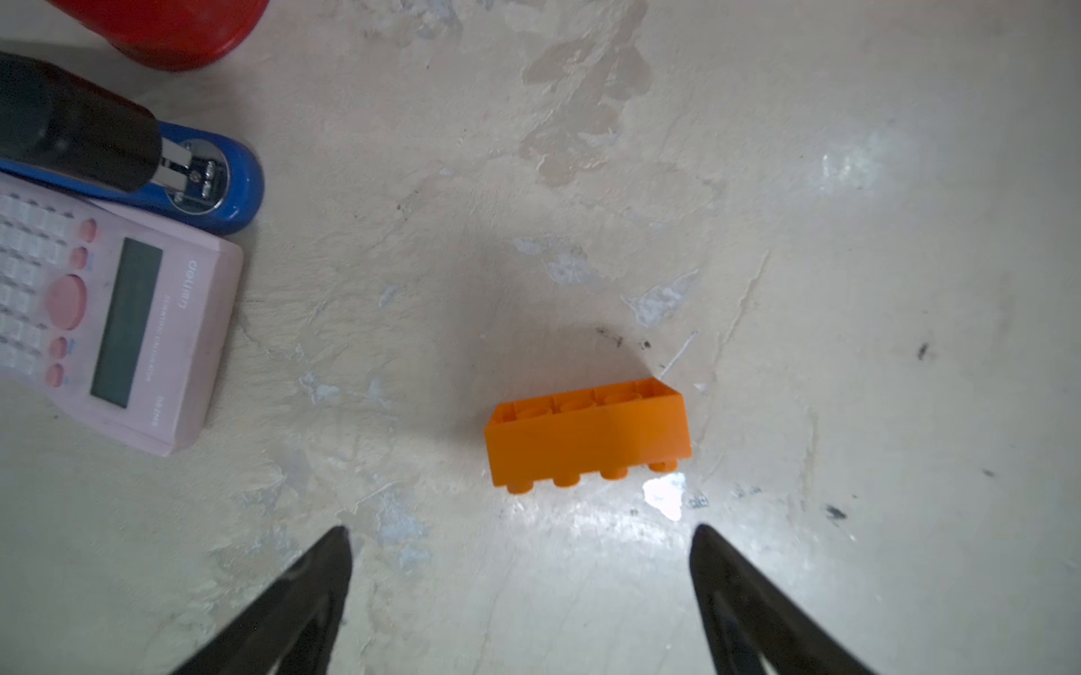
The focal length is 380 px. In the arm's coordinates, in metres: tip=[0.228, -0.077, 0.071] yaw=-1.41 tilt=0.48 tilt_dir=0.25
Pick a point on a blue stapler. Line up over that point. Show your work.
Blue stapler: at (84, 142)
Going straight down, the gripper lands at: (526, 492)
Offset right in the image ≈ -0.125 m
Offset up in the image ≈ 0.100 m
Image right, in the arm's axes = (cos(yaw), sin(yaw)) = (cos(-1.41), sin(-1.41)) = (0.160, -0.987)
Image up, in the arm's axes = (-sin(yaw), cos(yaw)) = (0.987, 0.160)
Move = offset right × image right + offset up × image up = -0.125 × (0.160, -0.987) + 0.100 × (0.987, 0.160) = (0.079, 0.139) m
New position = tip + move = (0.228, -0.077) + (0.079, 0.139) = (0.307, 0.062) m
Distance to move = √(0.079² + 0.139²) = 0.160 m
Already lined up (within 0.02 m)? 0.160 ≥ 0.02, so no
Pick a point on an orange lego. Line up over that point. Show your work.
Orange lego: at (613, 427)
Going straight down, the gripper lands at: (526, 492)
Offset right in the image ≈ 0.027 m
Offset up in the image ≈ 0.021 m
Image right, in the arm's axes = (cos(yaw), sin(yaw)) = (cos(-1.41), sin(-1.41)) = (0.160, -0.987)
Image up, in the arm's axes = (-sin(yaw), cos(yaw)) = (0.987, 0.160)
Move = offset right × image right + offset up × image up = 0.027 × (0.160, -0.987) + 0.021 × (0.987, 0.160) = (0.025, -0.023) m
New position = tip + move = (0.228, -0.077) + (0.025, -0.023) = (0.253, -0.100) m
Distance to move = √(0.025² + (-0.023)²) = 0.034 m
Already lined up (within 0.02 m)? 0.034 ≥ 0.02, so no
